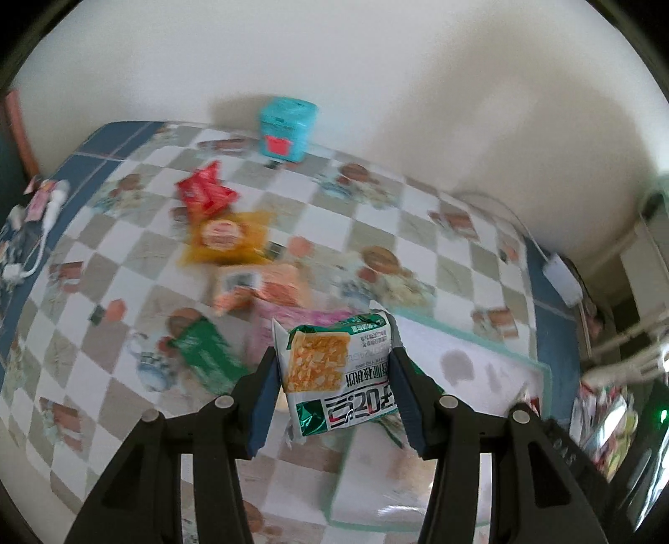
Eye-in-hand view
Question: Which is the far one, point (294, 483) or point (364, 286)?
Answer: point (364, 286)

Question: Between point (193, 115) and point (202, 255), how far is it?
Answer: approx. 386 mm

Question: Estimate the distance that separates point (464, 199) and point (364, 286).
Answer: approx. 310 mm

